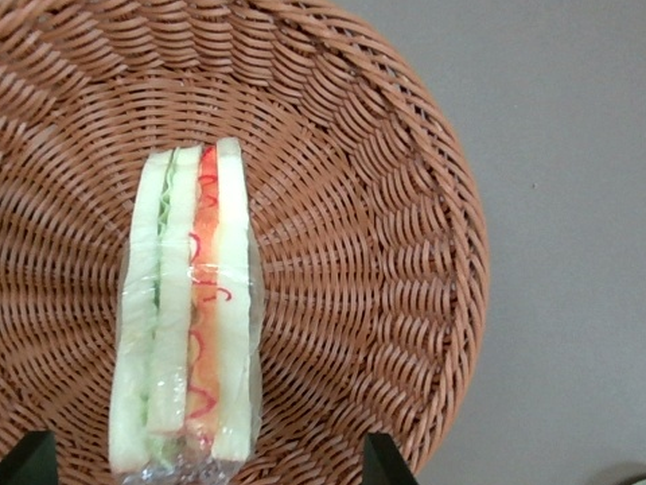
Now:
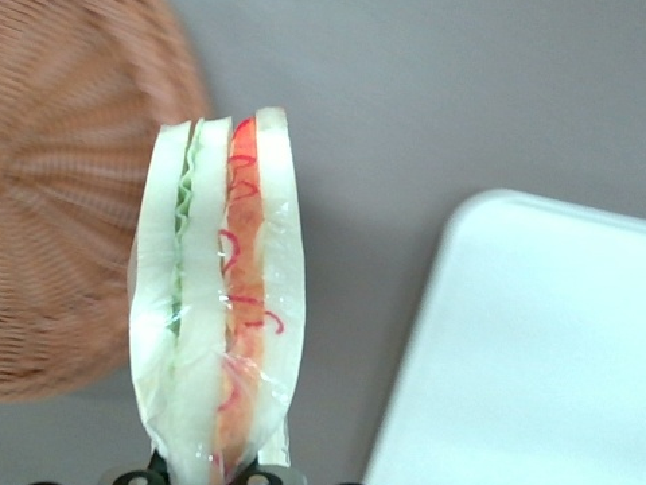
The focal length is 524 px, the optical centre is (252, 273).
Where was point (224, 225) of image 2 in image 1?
moved
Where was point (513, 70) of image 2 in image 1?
out of view
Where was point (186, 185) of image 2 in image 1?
moved
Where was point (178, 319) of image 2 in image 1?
moved
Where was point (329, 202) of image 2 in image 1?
[505, 433]
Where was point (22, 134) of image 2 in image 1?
hidden
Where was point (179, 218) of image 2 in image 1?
moved
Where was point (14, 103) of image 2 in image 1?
hidden
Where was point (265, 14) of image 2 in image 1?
[515, 236]
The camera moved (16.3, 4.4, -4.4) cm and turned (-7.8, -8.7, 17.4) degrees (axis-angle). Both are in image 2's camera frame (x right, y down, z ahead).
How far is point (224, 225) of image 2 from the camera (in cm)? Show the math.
In image 1: it moved, so can't triangulate
Depth: about 14.6 cm
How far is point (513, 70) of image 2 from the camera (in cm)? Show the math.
In image 1: out of view, so can't triangulate
Depth: about 30.7 cm
